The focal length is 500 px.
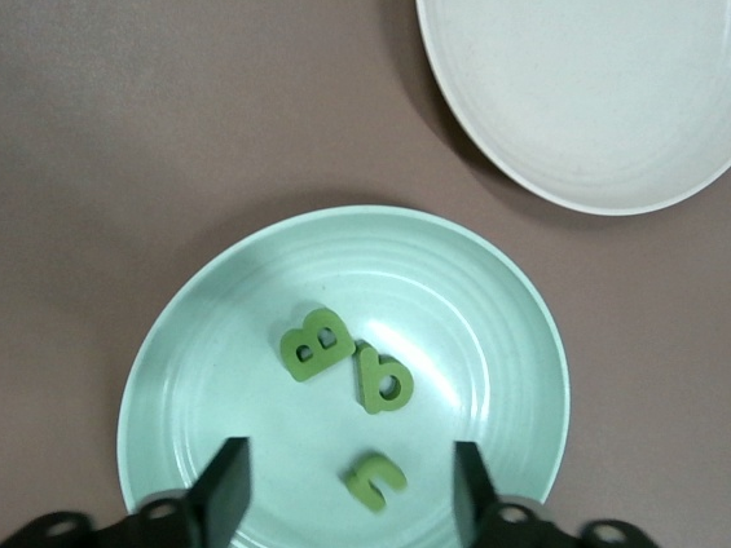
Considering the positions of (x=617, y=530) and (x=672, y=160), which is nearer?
(x=617, y=530)

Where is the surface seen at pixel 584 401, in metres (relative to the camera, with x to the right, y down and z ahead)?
(0.121, 0.070, 0.270)

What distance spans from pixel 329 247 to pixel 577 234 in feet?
0.43

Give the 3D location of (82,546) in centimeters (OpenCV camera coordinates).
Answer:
(-6.0, 5.8, 10.7)

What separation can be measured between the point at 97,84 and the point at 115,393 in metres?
0.13

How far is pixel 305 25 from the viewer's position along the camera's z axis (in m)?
0.21

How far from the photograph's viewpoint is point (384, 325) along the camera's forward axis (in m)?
0.23

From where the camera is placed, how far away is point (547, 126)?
0.24 metres

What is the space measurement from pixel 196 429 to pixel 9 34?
168mm

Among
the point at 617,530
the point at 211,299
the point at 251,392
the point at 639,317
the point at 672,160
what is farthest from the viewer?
the point at 639,317

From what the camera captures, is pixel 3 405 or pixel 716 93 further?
pixel 716 93

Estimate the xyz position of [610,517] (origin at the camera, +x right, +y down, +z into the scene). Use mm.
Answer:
(144, 144, 285)

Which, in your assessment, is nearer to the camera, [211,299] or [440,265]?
[211,299]

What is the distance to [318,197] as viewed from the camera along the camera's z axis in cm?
22.4

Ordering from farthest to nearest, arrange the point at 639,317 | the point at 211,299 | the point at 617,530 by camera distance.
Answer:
the point at 639,317 > the point at 211,299 > the point at 617,530

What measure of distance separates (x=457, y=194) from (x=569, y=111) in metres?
0.07

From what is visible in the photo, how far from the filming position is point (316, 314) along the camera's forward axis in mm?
220

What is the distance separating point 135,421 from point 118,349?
0.04m

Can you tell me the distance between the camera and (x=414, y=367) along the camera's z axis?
23.7 cm

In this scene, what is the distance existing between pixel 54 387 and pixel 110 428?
2.8 centimetres

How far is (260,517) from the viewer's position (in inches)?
9.01

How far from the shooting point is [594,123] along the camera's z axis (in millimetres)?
245

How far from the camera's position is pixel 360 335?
0.23 m
